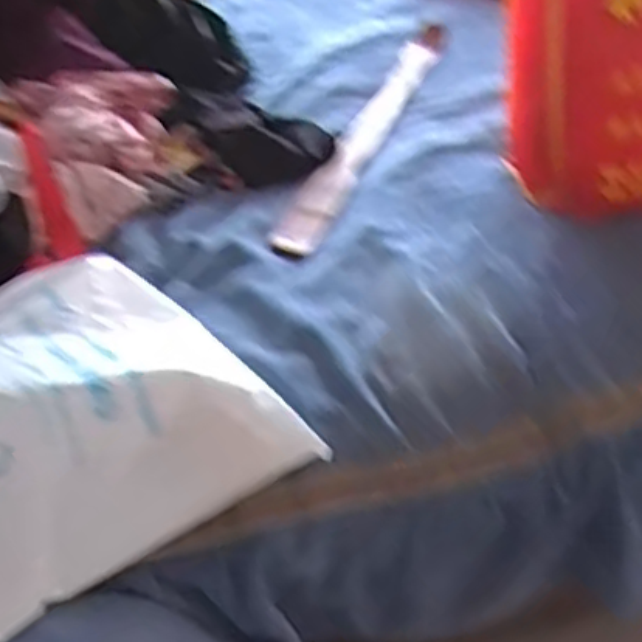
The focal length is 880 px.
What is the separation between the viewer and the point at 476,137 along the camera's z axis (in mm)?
904

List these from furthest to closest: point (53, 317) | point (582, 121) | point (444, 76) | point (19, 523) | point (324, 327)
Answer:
point (444, 76) > point (582, 121) > point (324, 327) > point (53, 317) > point (19, 523)

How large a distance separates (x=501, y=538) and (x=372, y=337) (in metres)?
0.171

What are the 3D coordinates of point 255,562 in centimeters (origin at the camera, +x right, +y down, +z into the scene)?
(-4.2, 15.4, 56.6)

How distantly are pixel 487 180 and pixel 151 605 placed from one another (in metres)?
0.491

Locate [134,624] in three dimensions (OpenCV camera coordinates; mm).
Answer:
(-109, 177, 521)

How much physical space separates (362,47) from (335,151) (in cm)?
28.5

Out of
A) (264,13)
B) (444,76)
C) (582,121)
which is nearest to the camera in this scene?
(582,121)

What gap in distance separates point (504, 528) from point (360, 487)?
0.113 metres

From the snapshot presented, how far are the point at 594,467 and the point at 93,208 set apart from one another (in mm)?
471

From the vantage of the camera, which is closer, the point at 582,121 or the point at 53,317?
the point at 53,317

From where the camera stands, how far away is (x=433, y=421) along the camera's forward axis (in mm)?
608

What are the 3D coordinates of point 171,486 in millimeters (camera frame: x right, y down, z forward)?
(-91, 101, 545)

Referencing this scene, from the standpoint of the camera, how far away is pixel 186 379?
57.7 cm

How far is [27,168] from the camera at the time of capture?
2.574ft

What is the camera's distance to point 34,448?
515mm

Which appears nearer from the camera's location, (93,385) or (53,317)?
(93,385)

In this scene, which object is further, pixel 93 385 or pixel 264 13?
pixel 264 13

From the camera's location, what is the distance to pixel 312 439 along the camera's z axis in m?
0.581

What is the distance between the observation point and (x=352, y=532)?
1.937 feet

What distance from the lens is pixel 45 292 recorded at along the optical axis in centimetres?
62.8

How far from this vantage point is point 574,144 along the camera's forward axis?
755 millimetres

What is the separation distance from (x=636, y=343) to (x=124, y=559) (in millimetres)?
394
